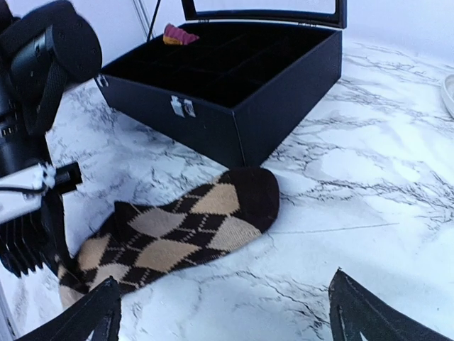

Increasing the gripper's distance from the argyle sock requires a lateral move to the right.
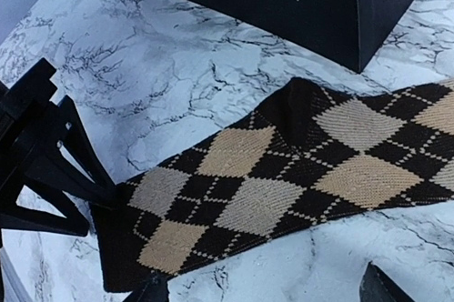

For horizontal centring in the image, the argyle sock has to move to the left.
